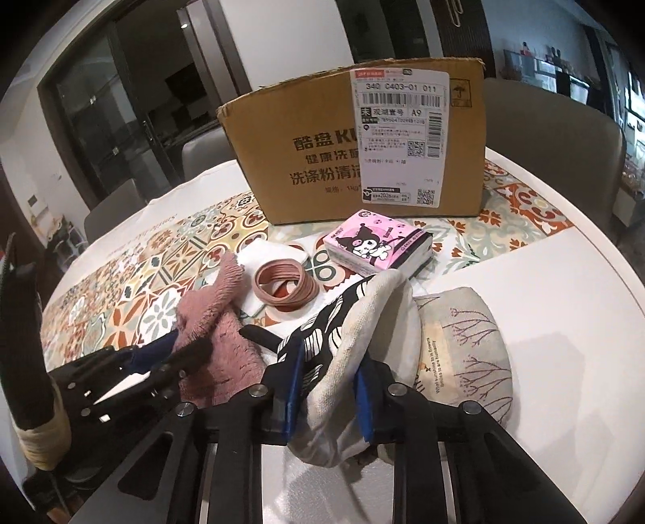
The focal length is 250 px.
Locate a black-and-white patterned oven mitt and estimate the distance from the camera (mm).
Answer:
(363, 323), 95 mm

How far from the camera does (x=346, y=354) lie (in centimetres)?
9.0

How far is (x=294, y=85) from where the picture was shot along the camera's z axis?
14.9 cm

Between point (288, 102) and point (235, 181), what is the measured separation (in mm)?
332

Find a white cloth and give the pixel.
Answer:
(258, 258)

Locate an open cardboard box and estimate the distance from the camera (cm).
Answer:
(363,149), 18.4 cm

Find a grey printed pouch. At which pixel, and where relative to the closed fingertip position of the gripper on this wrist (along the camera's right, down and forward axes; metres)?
(464, 347), offset (0.072, 0.000, -0.016)

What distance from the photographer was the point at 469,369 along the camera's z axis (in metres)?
0.105

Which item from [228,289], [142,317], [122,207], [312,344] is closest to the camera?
[312,344]

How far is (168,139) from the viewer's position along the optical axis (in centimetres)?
273.7

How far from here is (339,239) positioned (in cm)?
19.0

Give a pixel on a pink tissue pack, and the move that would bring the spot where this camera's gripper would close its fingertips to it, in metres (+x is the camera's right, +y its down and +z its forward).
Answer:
(379,246), offset (0.036, -0.058, 0.041)

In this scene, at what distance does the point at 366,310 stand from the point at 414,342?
0.119 feet

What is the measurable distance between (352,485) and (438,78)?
26.2cm

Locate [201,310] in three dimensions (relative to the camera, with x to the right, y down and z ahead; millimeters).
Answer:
(-95, 25, 172)

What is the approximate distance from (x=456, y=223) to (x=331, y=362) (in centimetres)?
18.8

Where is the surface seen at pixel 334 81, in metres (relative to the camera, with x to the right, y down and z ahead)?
(0.006, -0.146, 0.142)

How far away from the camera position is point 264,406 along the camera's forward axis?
73 millimetres

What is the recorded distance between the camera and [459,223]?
0.208 meters

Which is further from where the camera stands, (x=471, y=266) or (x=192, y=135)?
(x=192, y=135)

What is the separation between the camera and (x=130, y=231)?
51.3 centimetres

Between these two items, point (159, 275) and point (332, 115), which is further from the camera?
point (159, 275)
